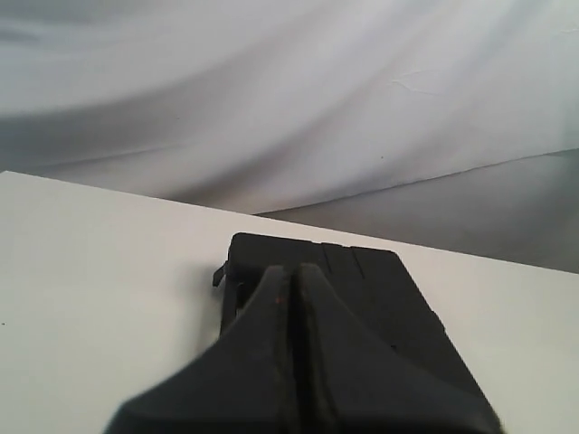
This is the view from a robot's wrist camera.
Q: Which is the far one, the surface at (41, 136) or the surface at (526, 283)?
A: The surface at (41, 136).
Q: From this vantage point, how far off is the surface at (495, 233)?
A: 100.5cm.
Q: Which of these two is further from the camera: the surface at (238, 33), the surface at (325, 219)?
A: The surface at (325, 219).
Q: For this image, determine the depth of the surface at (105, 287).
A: 49.5cm.
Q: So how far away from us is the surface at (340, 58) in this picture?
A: 88.1cm.
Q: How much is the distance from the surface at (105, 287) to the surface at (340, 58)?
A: 61.7cm.
